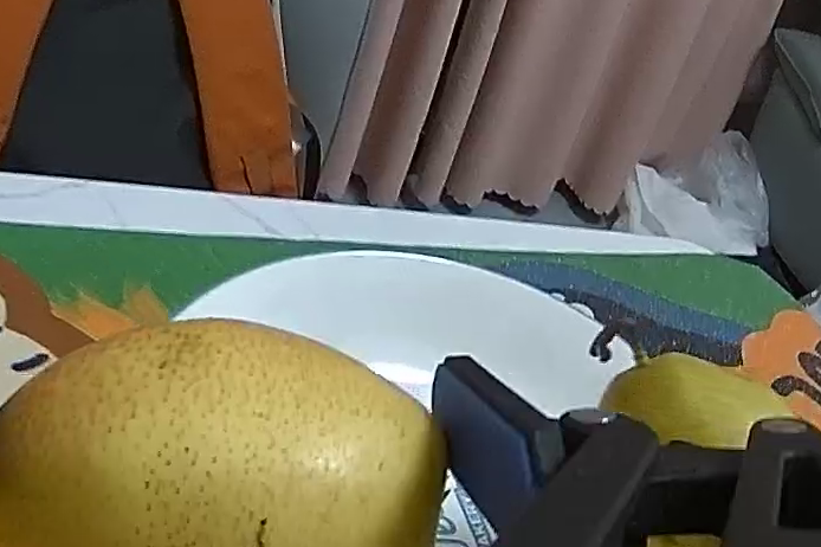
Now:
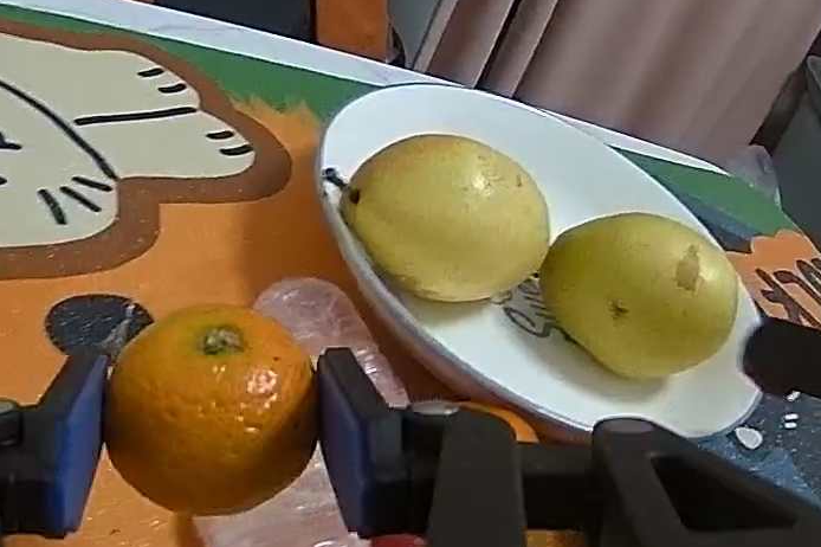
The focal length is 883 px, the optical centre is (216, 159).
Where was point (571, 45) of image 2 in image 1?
[525, 58]
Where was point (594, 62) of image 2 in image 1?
[551, 71]
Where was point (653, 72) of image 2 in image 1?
[615, 72]
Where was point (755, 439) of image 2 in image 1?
out of view
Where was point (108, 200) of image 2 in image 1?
out of view
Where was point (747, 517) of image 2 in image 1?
on the gripper
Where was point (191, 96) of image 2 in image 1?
out of view
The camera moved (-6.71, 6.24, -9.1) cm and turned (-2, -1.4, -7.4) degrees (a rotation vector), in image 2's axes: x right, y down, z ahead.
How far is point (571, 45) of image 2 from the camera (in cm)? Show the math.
Match in image 1: (525, 58)
Lens distortion: too large to triangulate
Depth by eye ≈ 167.9 cm
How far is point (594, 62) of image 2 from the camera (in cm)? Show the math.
Match in image 1: (551, 71)
Lens distortion: too large to triangulate
Depth by eye ≈ 171.6 cm
